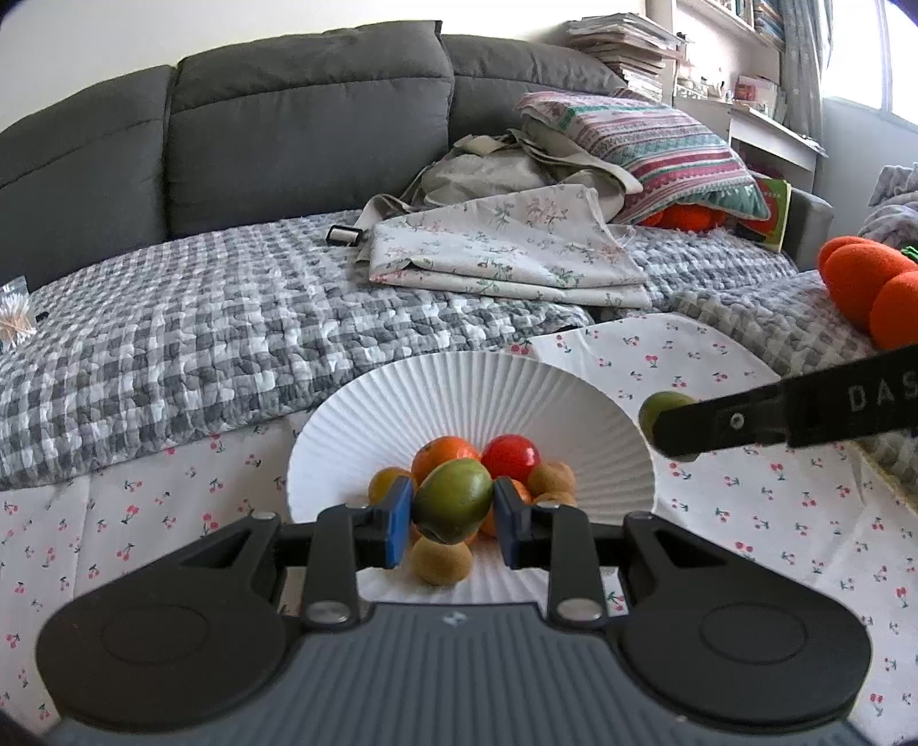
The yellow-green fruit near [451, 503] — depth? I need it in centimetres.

13.8 cm

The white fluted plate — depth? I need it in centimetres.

31.1 cm

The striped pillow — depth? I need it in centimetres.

52.8 cm

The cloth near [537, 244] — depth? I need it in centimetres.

50.3 cm

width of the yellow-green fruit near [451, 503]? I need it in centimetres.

2.4 cm

